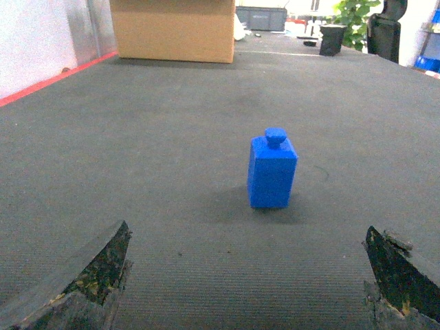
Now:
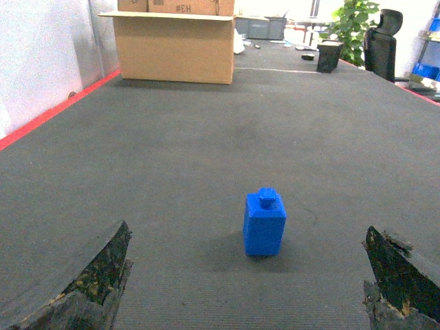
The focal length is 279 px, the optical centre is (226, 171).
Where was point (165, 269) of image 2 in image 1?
[159, 219]
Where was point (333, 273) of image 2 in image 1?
[350, 225]
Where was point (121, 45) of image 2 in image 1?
[117, 21]
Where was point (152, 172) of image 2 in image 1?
[147, 133]
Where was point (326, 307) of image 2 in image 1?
[345, 258]
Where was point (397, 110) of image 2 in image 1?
[405, 85]
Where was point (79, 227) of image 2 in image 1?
[64, 180]
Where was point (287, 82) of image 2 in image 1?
[289, 62]
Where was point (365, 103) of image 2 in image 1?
[371, 80]
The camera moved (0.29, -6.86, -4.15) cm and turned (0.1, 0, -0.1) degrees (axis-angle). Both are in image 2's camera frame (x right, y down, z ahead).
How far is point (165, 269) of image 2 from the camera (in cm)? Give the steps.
Match in image 1: (159, 219)
Lens distortion: small
Without the rotation = (159, 219) rotated by (-0.1, 0, 0.1) degrees = (159, 219)
Disparity in y = 219 - 269 = -50 px
Pixels from centre = 219 - 171 = 48 px
Depth = (focal length * move down - pixels from centre * move ahead) / disparity = (279 * (-6.86) - 48 * (-4.15)) / (-50) = (-1913.94 - (-199.2)) / (-50) = -1714.74 / (-50) = 34.3 cm
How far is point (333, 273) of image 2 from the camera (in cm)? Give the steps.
Match in image 1: (350, 225)
Lens distortion: small
Without the rotation = (350, 225) rotated by (-0.1, 0, 0.1) degrees = (350, 226)
Disparity in y = 226 - 273 = -47 px
Pixels from centre = 226 - 171 = 55 px
Depth = (focal length * move down - pixels from centre * move ahead) / disparity = (279 * (-6.86) - 55 * (-4.15)) / (-47) = (-1913.94 - (-228.25)) / (-47) = -1685.69 / (-47) = 35.9 cm
